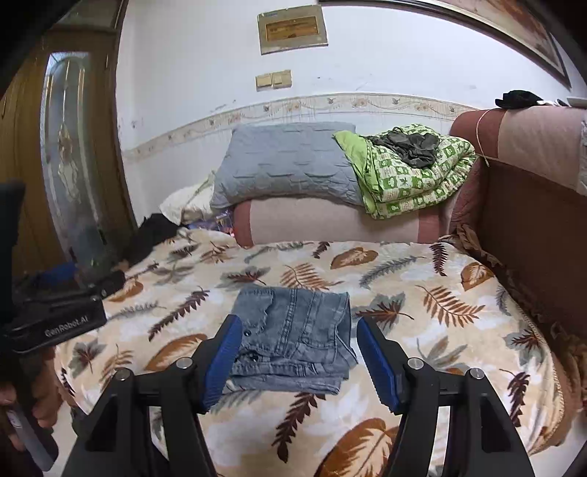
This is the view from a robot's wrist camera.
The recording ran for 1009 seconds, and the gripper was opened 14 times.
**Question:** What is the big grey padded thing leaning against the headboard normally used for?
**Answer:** Resting your head on

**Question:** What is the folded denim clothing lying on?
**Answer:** It is lying on the leaf-print cover on the bed.

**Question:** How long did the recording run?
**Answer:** The recording ran for 1009 seconds.

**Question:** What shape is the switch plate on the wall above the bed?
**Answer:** Rectangular

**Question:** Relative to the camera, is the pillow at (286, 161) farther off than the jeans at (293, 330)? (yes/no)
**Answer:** yes

